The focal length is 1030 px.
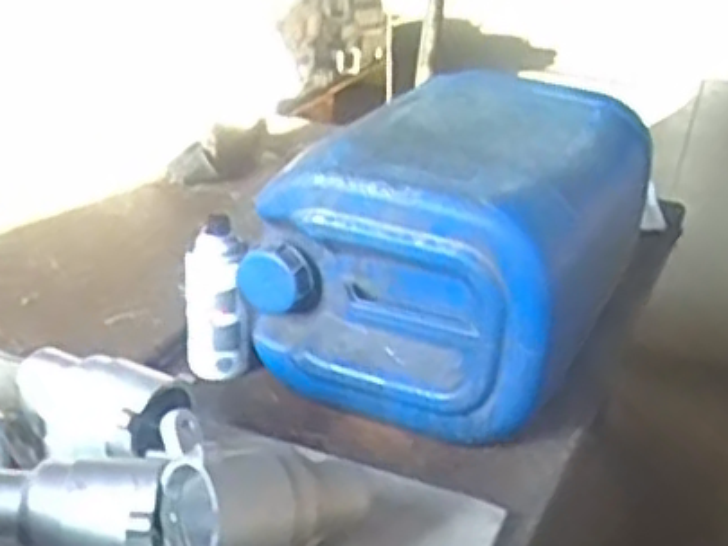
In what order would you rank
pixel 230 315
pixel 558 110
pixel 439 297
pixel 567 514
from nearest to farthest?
1. pixel 439 297
2. pixel 230 315
3. pixel 558 110
4. pixel 567 514

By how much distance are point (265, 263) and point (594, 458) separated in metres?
0.739

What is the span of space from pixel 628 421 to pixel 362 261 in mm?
709

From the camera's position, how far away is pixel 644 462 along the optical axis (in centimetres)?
148.7

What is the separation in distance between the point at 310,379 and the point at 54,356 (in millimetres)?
243

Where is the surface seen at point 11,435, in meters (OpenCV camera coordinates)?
(-0.278, 0.128, 0.816)

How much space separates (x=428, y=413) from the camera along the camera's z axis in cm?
90.3

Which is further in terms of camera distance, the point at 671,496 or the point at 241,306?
the point at 671,496

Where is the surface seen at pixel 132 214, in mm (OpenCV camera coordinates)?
(-295, -74, 1311)

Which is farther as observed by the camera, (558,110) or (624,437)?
(624,437)

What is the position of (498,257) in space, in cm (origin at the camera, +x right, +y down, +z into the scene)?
(11.0, -1.3, 84.1)

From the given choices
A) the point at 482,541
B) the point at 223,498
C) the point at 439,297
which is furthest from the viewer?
the point at 439,297

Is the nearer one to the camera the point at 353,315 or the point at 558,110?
the point at 353,315

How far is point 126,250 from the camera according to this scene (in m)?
1.257

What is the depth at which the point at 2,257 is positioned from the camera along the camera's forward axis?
46.47 inches

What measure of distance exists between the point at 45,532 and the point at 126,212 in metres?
0.702

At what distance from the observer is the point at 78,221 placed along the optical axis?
1281mm

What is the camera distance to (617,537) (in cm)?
146.3

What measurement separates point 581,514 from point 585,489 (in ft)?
0.117

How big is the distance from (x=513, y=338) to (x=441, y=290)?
0.075m

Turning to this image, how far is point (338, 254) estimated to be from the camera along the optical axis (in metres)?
0.928

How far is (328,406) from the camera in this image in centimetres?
96.8

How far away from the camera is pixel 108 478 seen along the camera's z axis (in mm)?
664
